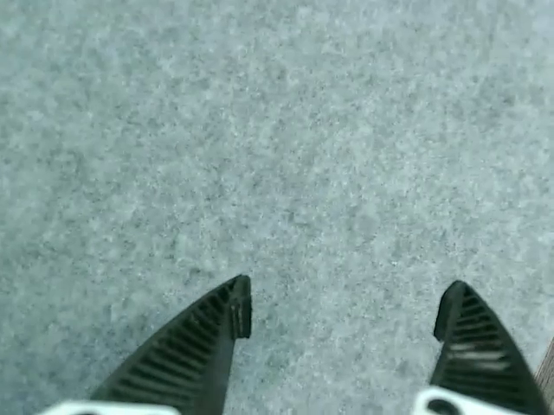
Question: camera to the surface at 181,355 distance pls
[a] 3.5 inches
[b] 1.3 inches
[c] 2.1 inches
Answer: a

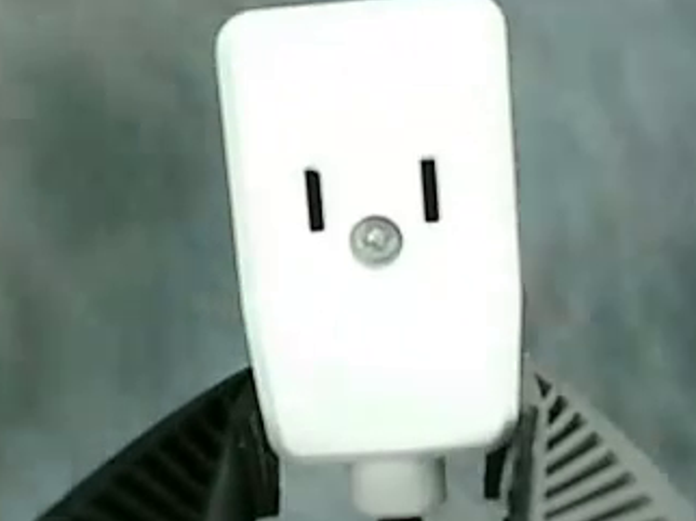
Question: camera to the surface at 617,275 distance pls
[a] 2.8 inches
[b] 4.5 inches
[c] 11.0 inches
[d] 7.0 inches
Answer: d

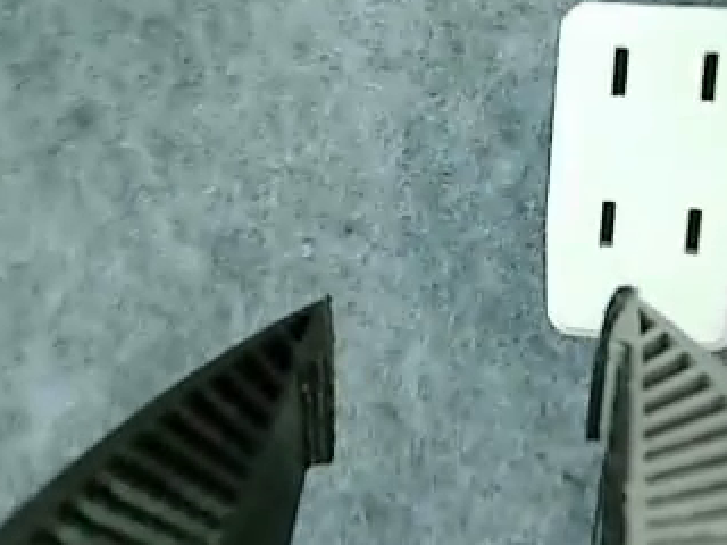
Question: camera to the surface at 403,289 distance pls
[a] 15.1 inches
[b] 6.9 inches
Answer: b

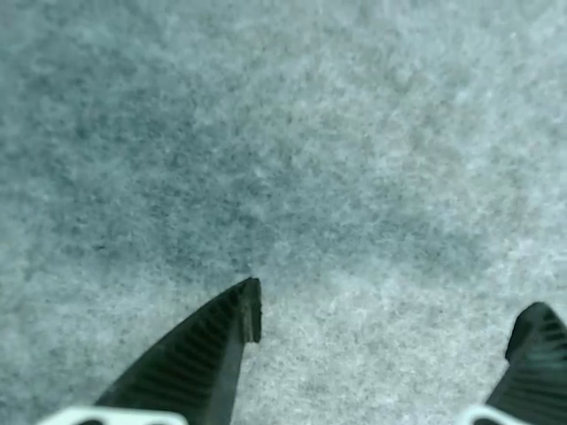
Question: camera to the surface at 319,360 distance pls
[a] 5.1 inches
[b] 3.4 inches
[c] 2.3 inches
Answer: a

